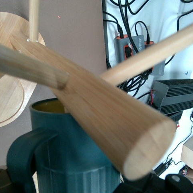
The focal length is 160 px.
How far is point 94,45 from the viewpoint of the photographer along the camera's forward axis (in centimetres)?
35.5

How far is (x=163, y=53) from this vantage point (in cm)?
7.9

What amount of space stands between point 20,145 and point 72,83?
4.7 centimetres

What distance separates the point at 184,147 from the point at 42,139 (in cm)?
115.9

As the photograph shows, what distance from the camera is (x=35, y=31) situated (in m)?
0.155

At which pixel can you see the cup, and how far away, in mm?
[74, 161], 97 mm

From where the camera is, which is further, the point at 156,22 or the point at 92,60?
the point at 156,22

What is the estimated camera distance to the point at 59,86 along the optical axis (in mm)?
79

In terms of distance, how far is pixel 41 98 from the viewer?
33.8cm

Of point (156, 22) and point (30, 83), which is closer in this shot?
point (30, 83)

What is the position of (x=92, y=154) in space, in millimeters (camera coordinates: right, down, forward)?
(-3, 37, 99)

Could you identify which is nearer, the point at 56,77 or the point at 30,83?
the point at 56,77

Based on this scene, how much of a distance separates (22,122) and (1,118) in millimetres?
48

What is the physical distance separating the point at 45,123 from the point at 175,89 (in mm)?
538

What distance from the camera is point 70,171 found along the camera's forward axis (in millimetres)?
98

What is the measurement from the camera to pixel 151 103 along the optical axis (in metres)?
0.562

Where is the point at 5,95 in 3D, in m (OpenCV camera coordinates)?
(-0.172, -0.002, 0.283)

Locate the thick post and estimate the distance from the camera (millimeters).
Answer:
(110, 117), 57 millimeters

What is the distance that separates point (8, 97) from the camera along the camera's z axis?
0.288m
